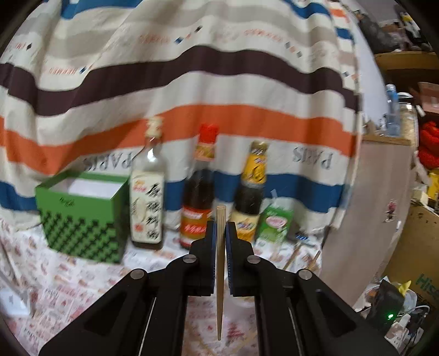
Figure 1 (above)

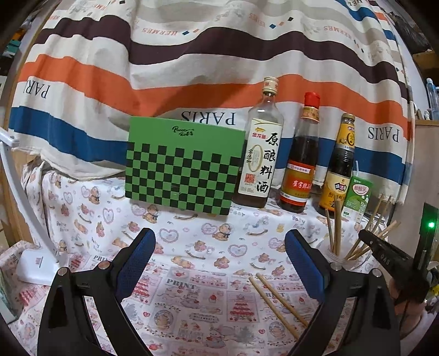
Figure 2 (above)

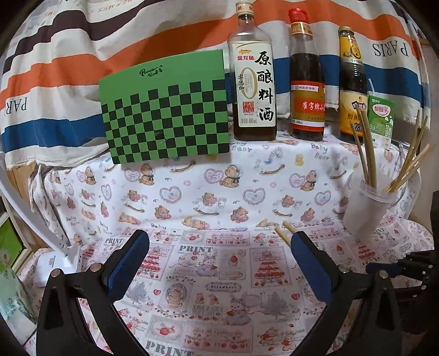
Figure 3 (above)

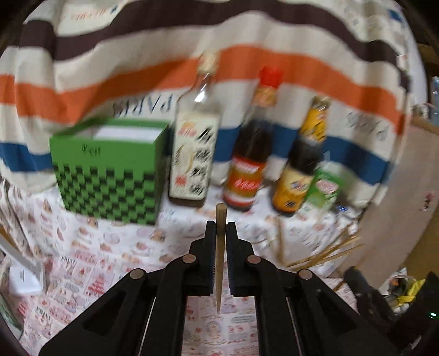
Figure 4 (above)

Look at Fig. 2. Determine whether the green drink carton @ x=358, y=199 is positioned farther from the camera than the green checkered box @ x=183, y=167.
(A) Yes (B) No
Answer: A
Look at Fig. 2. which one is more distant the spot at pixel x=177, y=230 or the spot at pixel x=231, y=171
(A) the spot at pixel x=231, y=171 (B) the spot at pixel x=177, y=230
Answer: B
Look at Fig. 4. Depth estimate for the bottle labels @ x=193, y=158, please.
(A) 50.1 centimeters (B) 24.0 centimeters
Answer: B
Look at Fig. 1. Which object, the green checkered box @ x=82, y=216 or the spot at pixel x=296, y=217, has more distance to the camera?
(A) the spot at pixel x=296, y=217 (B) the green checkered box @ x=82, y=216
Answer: A
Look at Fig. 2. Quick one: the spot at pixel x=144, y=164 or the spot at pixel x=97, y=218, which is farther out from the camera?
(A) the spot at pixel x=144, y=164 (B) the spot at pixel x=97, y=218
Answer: B
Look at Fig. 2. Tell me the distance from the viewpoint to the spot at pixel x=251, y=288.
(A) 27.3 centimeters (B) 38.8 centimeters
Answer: A
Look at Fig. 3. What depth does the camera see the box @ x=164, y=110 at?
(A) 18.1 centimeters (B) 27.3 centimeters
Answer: A
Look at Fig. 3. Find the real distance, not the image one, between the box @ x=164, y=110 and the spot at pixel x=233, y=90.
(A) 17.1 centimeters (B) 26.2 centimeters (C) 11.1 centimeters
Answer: C
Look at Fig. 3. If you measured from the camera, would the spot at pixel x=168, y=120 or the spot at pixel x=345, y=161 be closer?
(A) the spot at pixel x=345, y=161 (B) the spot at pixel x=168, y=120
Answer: B
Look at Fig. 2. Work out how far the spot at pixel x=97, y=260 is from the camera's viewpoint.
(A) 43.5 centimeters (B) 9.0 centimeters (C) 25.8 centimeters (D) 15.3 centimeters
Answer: C
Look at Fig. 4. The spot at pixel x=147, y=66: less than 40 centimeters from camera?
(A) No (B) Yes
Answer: B
